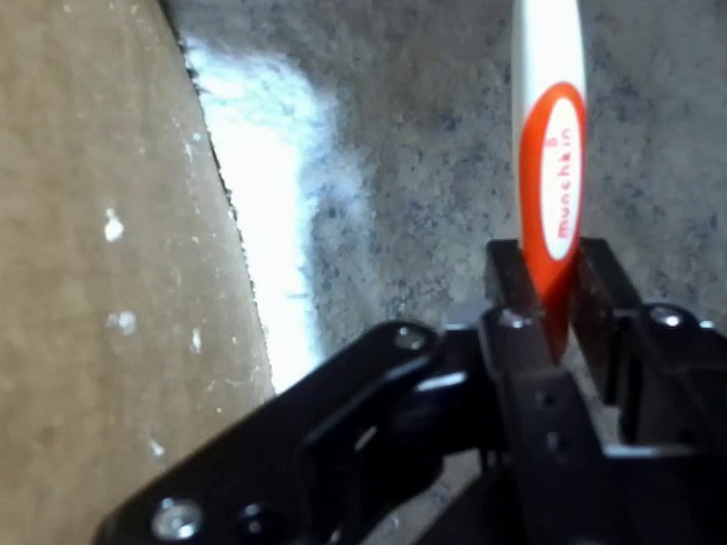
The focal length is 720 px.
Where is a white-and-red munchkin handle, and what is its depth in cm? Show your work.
Location: (549, 80)
Opposite edges: (514, 133), (585, 131)
Apparent size = √((585 - 514)² + (133 - 131)²) = 71 px
Physical size ≈ 1.5 cm
Distance = focal length × physical size / apparent size = 720 × 1.5 / 71 = 15.2 cm
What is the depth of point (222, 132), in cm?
19.6
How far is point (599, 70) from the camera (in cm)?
22.1
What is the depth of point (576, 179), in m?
0.152
